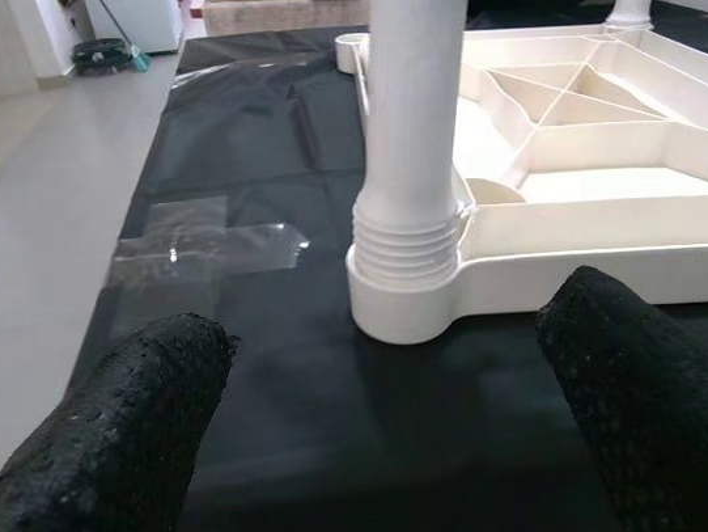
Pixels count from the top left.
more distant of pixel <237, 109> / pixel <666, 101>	pixel <237, 109>
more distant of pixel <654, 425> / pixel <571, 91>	pixel <571, 91>
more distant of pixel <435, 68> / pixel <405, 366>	pixel <405, 366>
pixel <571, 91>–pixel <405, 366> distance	37.2 centimeters
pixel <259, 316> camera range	29.8 centimeters
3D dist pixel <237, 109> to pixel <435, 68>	41.2 centimeters
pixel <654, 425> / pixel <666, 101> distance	49.7 centimeters
